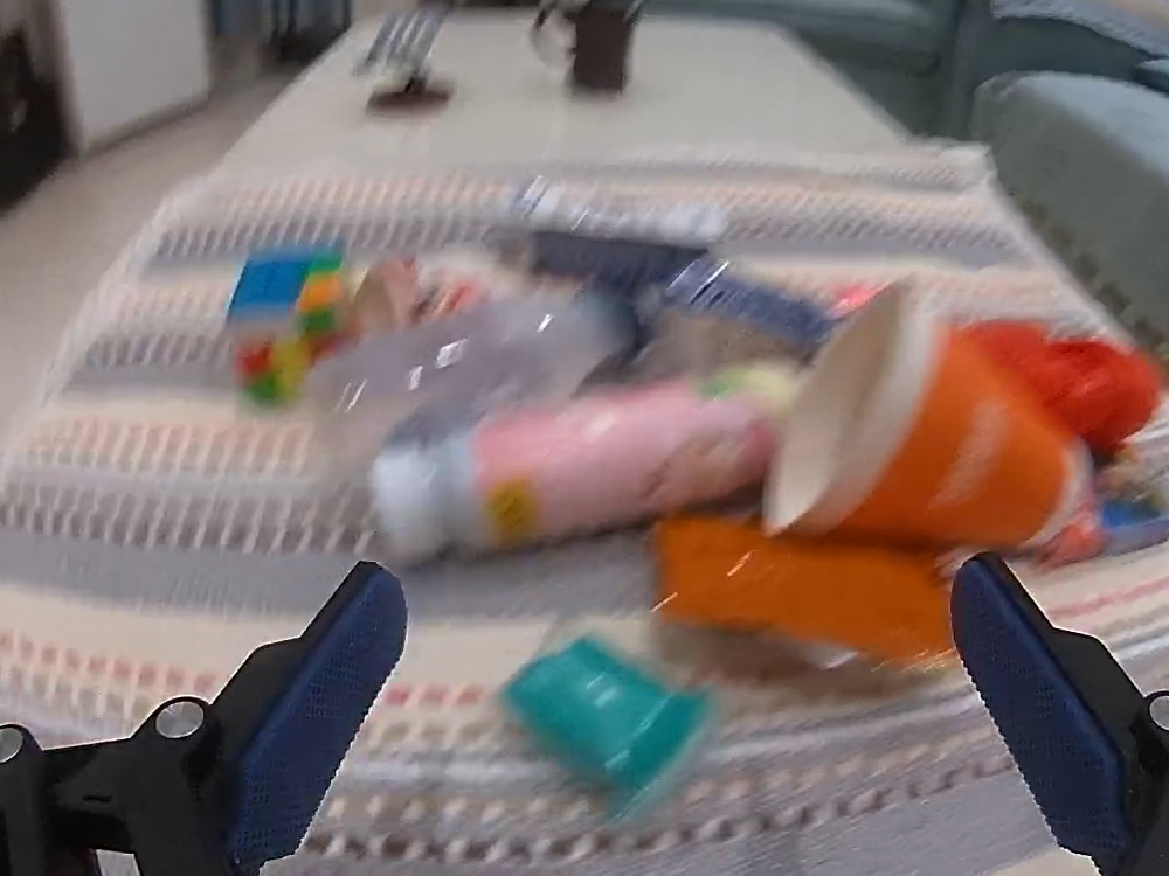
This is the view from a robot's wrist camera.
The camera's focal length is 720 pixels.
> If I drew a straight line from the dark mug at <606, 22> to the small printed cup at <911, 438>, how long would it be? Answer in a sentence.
The real-world distance between the dark mug at <606, 22> and the small printed cup at <911, 438> is approximately 60.4 cm.
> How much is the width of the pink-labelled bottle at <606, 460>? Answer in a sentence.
The physical width of the pink-labelled bottle at <606, 460> comes out to 5.0 cm.
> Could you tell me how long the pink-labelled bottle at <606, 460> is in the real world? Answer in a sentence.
The actual length of the pink-labelled bottle at <606, 460> is close to 15.3 cm.
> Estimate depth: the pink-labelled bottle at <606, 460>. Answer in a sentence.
The z-distance from the camera to the pink-labelled bottle at <606, 460> is 25.7 cm.
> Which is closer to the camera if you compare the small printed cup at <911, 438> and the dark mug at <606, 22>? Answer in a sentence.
In this photo, of the small printed cup at <911, 438> and the dark mug at <606, 22>, the one closer to the camera is the small printed cup.
